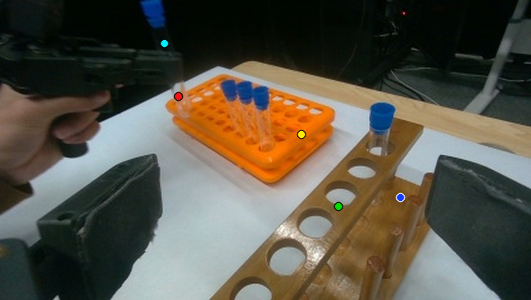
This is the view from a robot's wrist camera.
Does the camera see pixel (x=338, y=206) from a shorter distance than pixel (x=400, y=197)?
yes

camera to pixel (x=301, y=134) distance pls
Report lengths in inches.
12.2 inches

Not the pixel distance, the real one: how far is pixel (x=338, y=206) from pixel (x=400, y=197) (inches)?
4.5 inches

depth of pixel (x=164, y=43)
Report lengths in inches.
9.6 inches

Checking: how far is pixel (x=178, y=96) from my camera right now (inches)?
10.7 inches

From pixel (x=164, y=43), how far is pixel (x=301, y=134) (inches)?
6.6 inches

